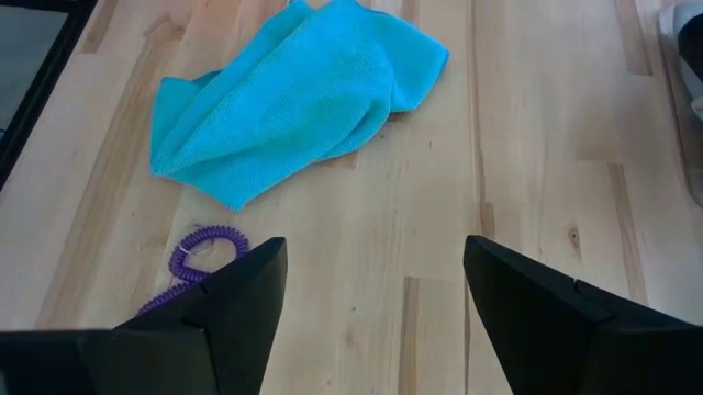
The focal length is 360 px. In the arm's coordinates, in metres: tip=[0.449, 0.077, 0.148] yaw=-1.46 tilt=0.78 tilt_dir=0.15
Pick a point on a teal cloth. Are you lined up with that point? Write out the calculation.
Teal cloth: pixel (337, 65)
Going straight down, the gripper lands at: (373, 310)
Offset right in the picture ~ -0.024 m
Offset up in the picture ~ 0.174 m
Picture right, in the arm's axes = (cos(yaw), sin(yaw)) = (cos(-1.46), sin(-1.46)) = (0.111, -0.994)
Picture up, in the arm's axes = (-sin(yaw), cos(yaw)) = (0.994, 0.111)
Move = offset right * picture right + offset up * picture up = -0.024 * (0.111, -0.994) + 0.174 * (0.994, 0.111) = (0.170, 0.043) m
Target = tip + move = (0.449, 0.077) + (0.170, 0.043) = (0.619, 0.120) m
Distance to move = sqrt(0.170**2 + 0.043**2) = 0.175 m
Lined up (within 0.02 m)? 0.175 >= 0.02, so no
